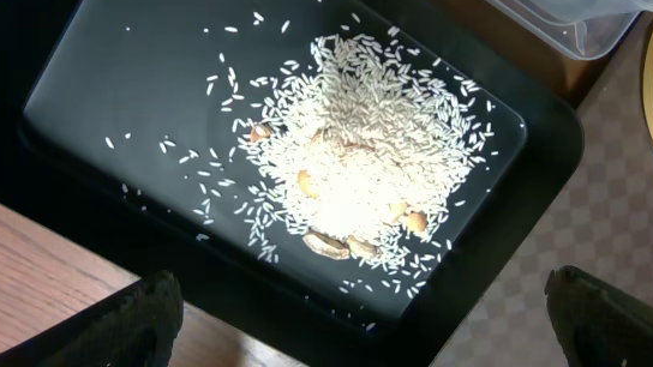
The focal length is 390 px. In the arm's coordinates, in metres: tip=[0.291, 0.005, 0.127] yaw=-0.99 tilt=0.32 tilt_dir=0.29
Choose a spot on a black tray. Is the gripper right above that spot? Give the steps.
Black tray: at (51, 186)
Where the gripper would land: (339, 176)
Offset right in the picture ≈ -0.153 m
Offset up in the picture ≈ -0.003 m
Picture right, in the arm's axes = (cos(yaw), sin(yaw)) = (cos(-0.99), sin(-0.99)) = (0.549, -0.836)
Picture up, in the arm's axes = (-sin(yaw), cos(yaw)) = (0.836, 0.549)
Move = offset right × picture right + offset up × picture up = -0.153 × (0.549, -0.836) + (-0.003) × (0.836, 0.549) = (-0.087, 0.126) m
Goal = tip + move = (0.291, 0.005) + (-0.087, 0.126) = (0.204, 0.131) m
Length of the move = √((-0.087)² + 0.126²) = 0.153 m
Lined up (within 0.02 m)? 0.153 ≥ 0.02, so no
